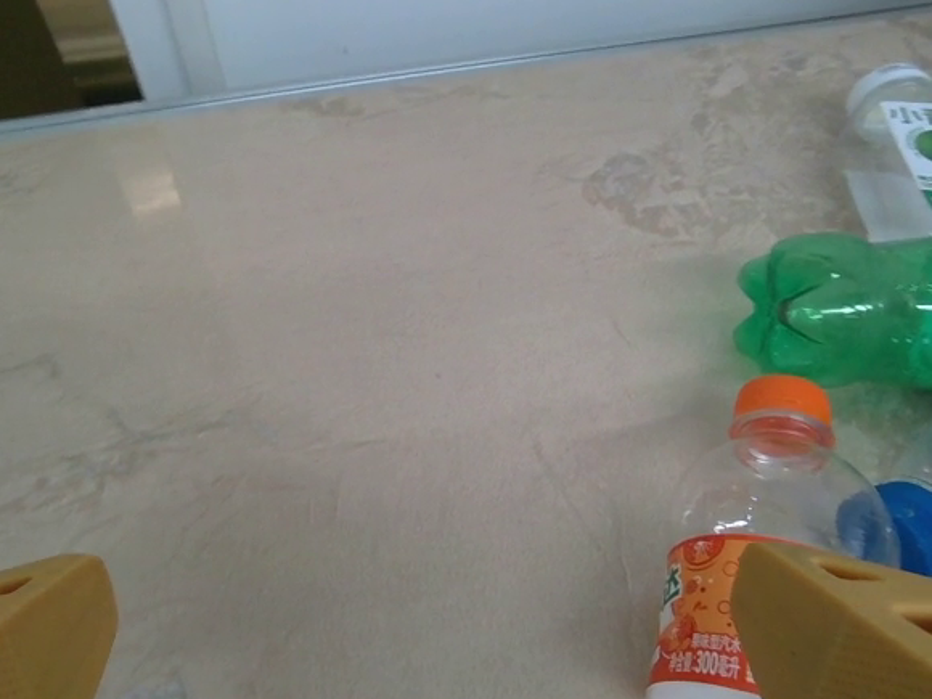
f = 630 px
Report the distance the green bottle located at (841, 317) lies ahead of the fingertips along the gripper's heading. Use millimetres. Something like 141 millimetres.
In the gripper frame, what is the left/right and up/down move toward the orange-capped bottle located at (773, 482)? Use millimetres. It's 113 millimetres right and 53 millimetres down in the gripper's frame.
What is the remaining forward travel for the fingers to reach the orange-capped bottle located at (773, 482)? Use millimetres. I'd say 89 millimetres.
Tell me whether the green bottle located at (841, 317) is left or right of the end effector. right
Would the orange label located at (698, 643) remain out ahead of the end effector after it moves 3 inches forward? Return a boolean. false
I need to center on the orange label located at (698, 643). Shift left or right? Right, as far as I can tell.
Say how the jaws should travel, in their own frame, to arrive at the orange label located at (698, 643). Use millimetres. Using the gripper's own axes, the move from the fingertips to the orange label located at (698, 643) is 73 millimetres right, 68 millimetres down and 42 millimetres forward.
